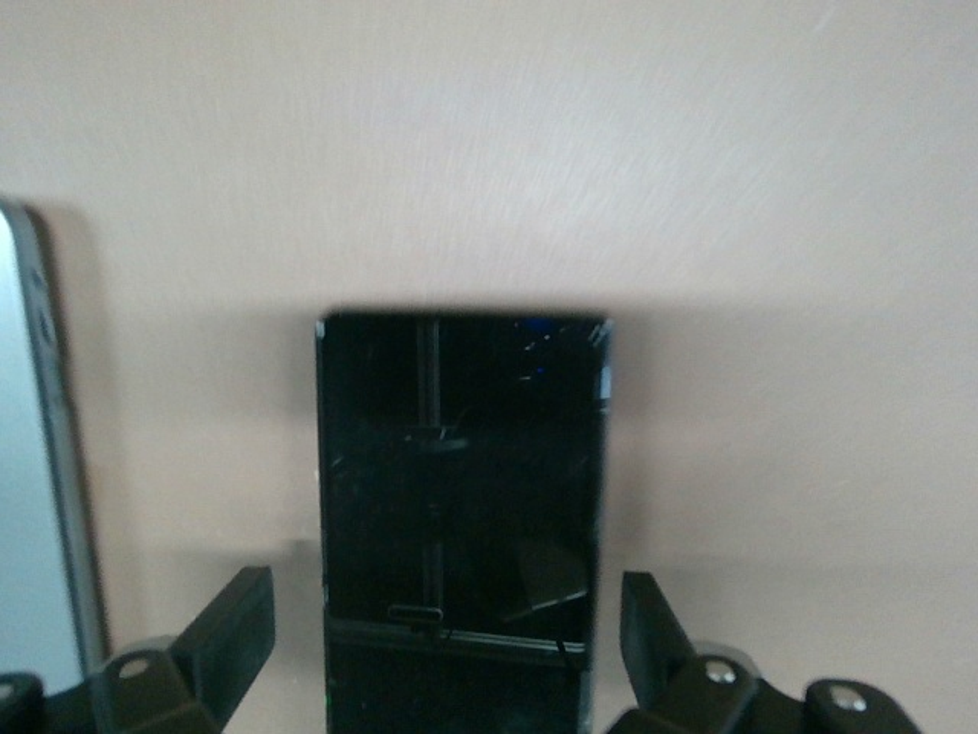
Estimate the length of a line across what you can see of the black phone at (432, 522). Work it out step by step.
True size ≈ 6.9 cm
Opposite edges: (321, 522), (599, 522)
Size in the image = 599 − 321 = 278 px
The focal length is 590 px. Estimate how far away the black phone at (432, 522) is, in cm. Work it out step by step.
Depth = focal length × true size ÷ size in the image = 590 × 6.9 ÷ 278 = 14.6 cm
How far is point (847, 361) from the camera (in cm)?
14.3
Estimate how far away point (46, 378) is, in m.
0.159
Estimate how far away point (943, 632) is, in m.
0.152
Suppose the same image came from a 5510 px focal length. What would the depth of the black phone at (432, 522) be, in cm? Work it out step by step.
Depth = focal length × true size ÷ size in the image = 5510 × 6.9 ÷ 278 = 136.8 cm
